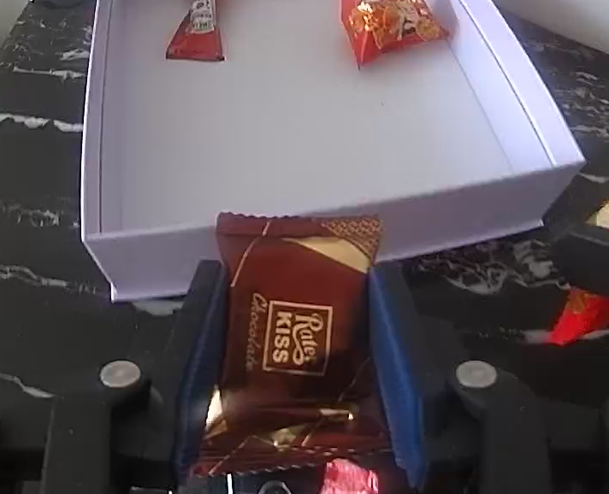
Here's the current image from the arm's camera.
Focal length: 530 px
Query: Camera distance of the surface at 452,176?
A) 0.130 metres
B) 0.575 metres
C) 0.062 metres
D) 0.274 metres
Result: D)
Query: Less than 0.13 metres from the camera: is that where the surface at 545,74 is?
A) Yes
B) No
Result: B)
